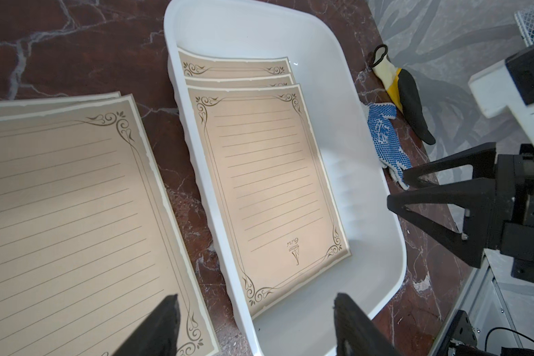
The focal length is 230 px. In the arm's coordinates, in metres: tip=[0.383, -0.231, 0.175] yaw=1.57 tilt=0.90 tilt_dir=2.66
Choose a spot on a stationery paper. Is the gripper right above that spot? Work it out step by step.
Stationery paper: pixel (198, 66)
Where the gripper would land: (177, 274)
Offset right in the image ≈ 0.000 m
Offset up in the image ≈ 0.222 m
Image right, in the arm's axes = (cos(yaw), sin(yaw)) = (cos(1.57), sin(1.57)) = (0.001, 1.000)
Image up, in the arm's axes = (-sin(yaw), cos(yaw)) = (-1.000, 0.001)
Move = offset right × image right + offset up × image up = 0.000 × (0.001, 1.000) + 0.222 × (-1.000, 0.001) = (-0.222, 0.000) m
New position = tip + move = (0.383, -0.231) + (-0.222, 0.000) = (0.161, -0.231) m
Length of the move = √((-0.222)² + 0.000²) = 0.222 m
Lined up (within 0.02 m)? 0.222 ≥ 0.02, so no
